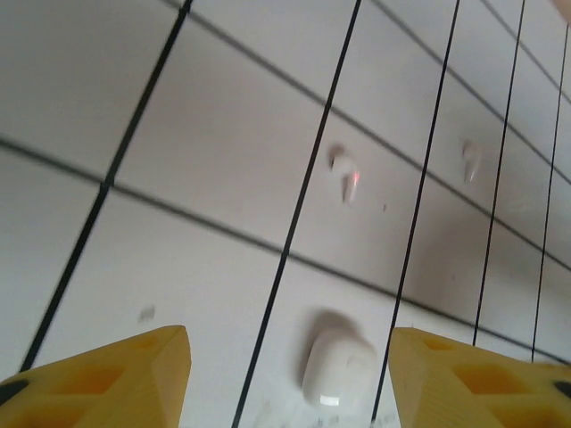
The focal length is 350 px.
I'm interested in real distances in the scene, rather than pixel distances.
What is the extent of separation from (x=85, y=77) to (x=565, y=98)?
506 millimetres

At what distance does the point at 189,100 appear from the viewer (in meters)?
0.182

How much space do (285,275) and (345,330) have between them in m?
0.057

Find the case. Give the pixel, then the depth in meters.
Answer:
[335, 369], 0.202 meters

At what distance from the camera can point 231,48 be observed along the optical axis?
197 millimetres

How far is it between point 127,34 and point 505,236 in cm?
34.4

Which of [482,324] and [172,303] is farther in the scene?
[482,324]

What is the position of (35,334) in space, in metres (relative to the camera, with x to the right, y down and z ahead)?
(-0.101, 0.048, 0.142)

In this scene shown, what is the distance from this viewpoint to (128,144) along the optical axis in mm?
166

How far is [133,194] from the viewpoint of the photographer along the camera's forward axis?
0.542ft

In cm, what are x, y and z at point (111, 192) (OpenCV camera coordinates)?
(-7.9, -1.1, 16.0)

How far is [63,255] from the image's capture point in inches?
5.87

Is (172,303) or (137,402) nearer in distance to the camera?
(137,402)

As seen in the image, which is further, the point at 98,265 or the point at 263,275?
the point at 263,275

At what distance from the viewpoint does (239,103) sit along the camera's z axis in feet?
0.646

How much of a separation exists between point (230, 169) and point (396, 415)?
0.201 meters

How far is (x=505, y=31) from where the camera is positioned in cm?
35.6

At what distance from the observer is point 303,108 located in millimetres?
219
